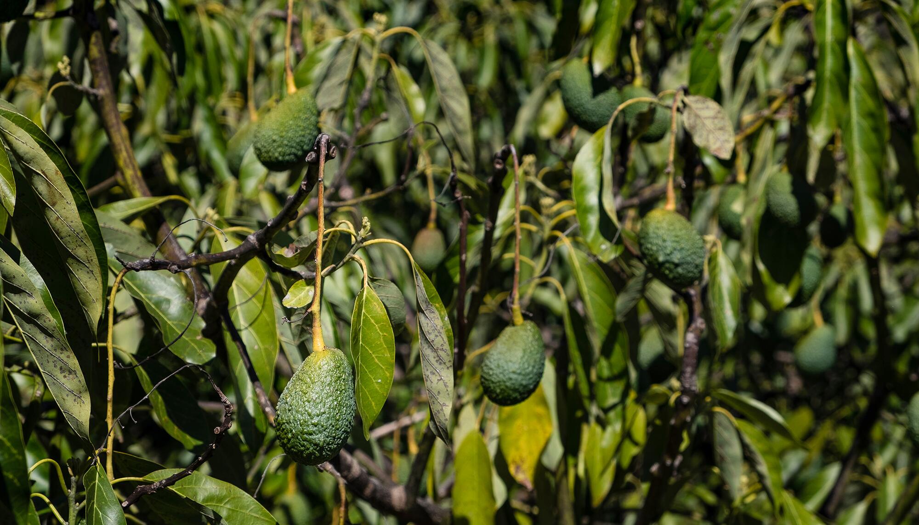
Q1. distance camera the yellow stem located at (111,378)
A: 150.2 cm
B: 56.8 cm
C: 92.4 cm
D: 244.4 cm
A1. C: 92.4 cm

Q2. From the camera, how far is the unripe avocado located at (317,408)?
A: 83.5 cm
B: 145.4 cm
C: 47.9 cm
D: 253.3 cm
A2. A: 83.5 cm

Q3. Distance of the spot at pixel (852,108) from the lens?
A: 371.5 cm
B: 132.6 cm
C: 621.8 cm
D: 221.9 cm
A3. B: 132.6 cm

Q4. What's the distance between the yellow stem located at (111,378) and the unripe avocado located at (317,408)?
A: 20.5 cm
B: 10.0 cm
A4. A: 20.5 cm

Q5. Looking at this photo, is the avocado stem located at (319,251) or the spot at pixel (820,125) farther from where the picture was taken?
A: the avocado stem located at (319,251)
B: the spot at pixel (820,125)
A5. B: the spot at pixel (820,125)

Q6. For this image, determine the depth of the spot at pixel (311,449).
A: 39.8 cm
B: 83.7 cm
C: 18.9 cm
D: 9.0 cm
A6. B: 83.7 cm

